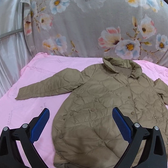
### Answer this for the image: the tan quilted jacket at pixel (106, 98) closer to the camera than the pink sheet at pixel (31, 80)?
Yes.

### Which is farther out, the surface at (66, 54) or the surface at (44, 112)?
surface at (66, 54)

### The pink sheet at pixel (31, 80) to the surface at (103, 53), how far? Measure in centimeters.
60.0

